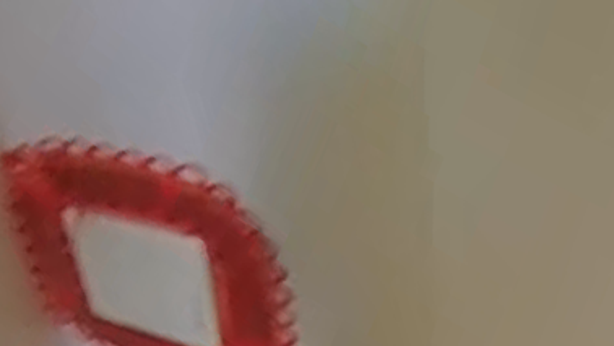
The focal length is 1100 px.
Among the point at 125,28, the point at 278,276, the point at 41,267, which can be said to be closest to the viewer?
the point at 125,28

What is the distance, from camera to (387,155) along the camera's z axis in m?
0.530

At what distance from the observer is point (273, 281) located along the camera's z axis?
1.854 feet

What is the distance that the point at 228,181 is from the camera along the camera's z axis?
0.534m

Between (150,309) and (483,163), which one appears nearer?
(483,163)

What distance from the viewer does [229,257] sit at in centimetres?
56.1

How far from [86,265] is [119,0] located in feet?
0.546

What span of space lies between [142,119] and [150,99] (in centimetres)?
1.1

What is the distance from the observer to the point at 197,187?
1.773ft

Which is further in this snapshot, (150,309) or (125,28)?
(150,309)

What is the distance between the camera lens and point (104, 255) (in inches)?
23.56

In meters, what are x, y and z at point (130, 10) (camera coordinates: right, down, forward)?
(-0.081, -0.074, 0.506)

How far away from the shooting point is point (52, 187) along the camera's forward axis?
597mm

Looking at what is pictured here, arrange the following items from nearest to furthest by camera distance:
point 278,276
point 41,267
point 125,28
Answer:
1. point 125,28
2. point 278,276
3. point 41,267

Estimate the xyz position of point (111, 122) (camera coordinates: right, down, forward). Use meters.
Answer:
(-0.096, -0.025, 0.541)

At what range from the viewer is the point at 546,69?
52.0 centimetres

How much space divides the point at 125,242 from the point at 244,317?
75mm

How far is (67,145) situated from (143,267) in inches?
3.16

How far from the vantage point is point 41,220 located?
0.620 metres

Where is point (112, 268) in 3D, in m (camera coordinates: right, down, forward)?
(-0.106, 0.052, 0.600)

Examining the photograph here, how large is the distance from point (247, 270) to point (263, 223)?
0.036 m

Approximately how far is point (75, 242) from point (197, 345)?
87mm

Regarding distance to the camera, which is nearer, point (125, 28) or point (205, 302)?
point (125, 28)
